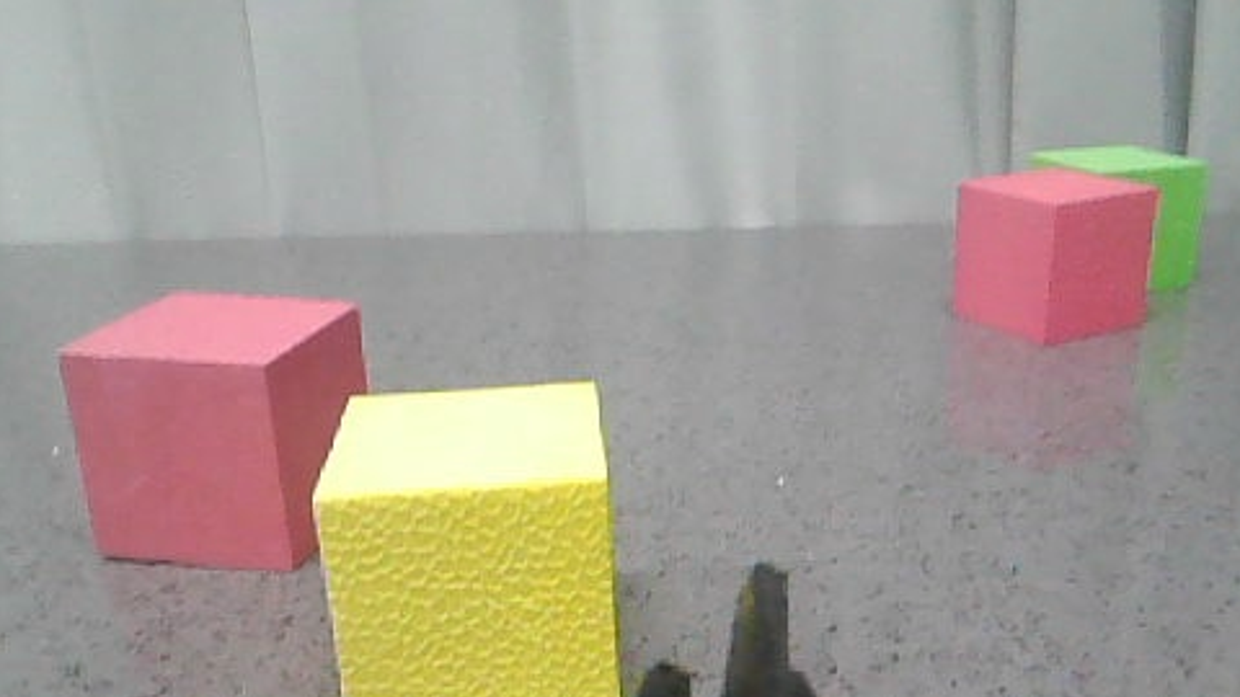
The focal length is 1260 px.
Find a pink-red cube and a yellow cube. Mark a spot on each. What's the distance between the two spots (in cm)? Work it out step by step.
Pink-red cube: pixel (202, 429), depth ≈ 34.5 cm
Yellow cube: pixel (468, 558), depth ≈ 26.4 cm
Offset in the image plane ≈ 9.3 cm
Depth offset = 34.5 - 26.4 = 8.1 cm
Distance = sqrt(offset in the image plane^2 + depth offset^2) = sqrt(9.3^2 + 8.1^2) = 12.3 cm
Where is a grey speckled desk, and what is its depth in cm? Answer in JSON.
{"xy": [1150, 656], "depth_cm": 31.0}
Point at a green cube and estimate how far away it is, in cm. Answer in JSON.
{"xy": [1176, 225], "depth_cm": 61.2}
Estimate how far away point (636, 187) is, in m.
0.768
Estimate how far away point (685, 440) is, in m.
0.446
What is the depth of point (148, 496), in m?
0.356
